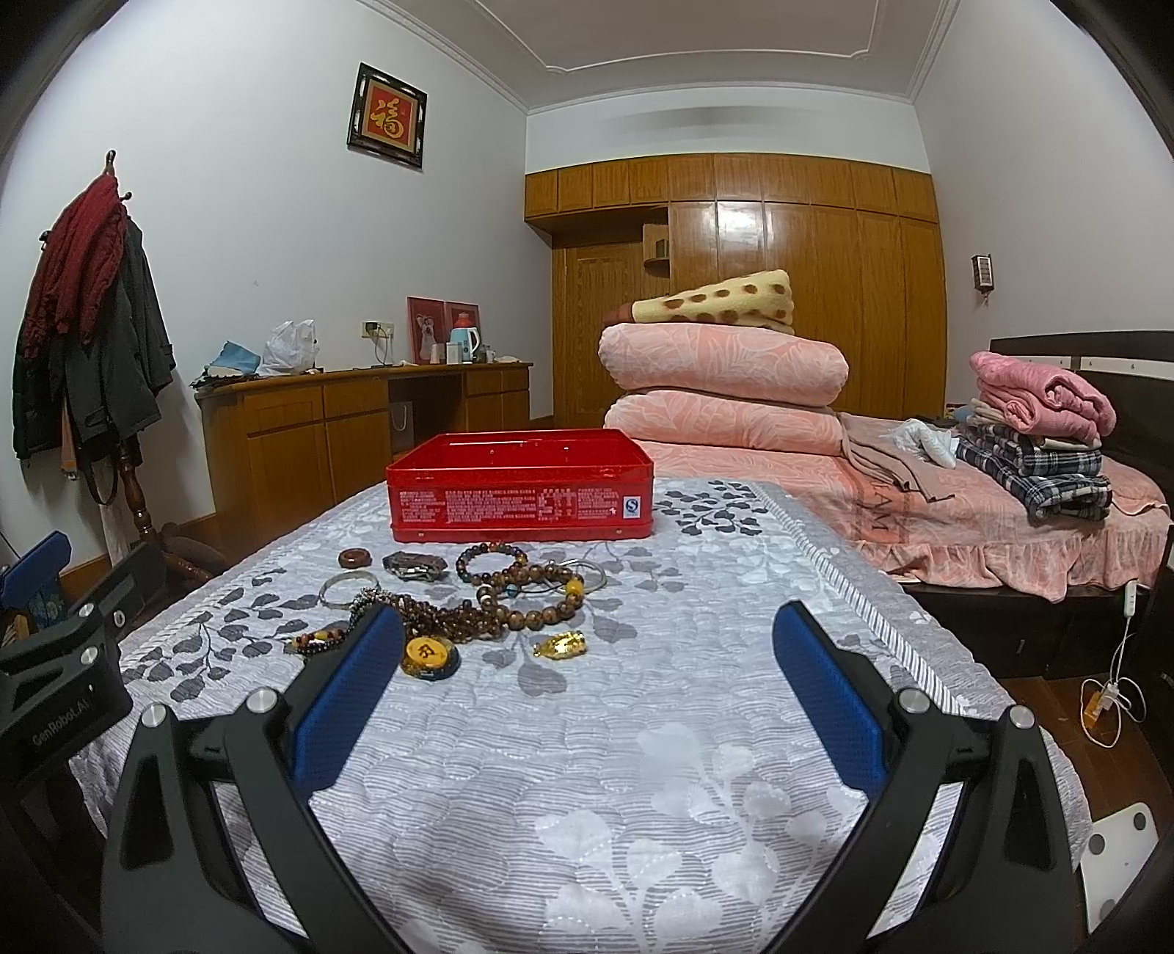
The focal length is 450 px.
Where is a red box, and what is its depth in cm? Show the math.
Pixel: (511, 485)
Edge pixels: (388, 488), (651, 483)
Apparent size = √((651 − 388)² + (488 − 483)²) = 263 px
Physical size ≈ 23.6 cm
Distance = focal length × physical size / apparent size = 450 × 23.6 / 263 = 40.4 cm
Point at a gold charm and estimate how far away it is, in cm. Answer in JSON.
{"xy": [569, 643], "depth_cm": 24.1}
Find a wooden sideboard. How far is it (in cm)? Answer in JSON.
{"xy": [295, 445], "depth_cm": 145.4}
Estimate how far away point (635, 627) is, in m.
0.27
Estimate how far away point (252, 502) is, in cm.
130.5
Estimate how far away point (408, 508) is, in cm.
38.2
